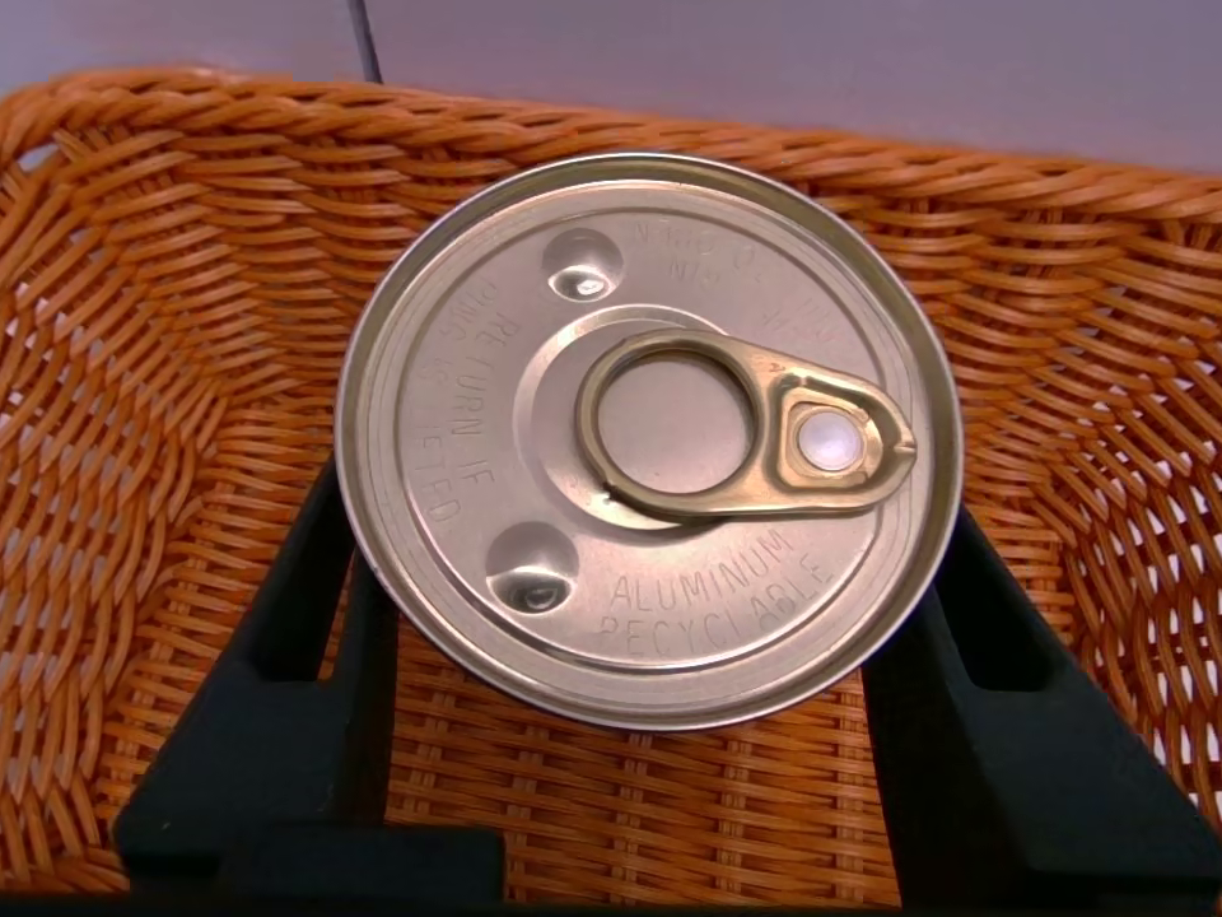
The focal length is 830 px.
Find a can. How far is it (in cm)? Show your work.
Position in the image: (647, 437)
Opposite edges: (336, 441), (961, 441)
Span in the image = 961 - 336 = 625 px
Real span ≈ 7.0 cm
Depth = focal length × real span / span in the image = 830 × 7.0 / 625 = 9.3 cm
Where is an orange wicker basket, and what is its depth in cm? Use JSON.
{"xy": [24, 466], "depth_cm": 17.7}
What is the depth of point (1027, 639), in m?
0.090
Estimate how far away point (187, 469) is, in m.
0.215
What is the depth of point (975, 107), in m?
0.170
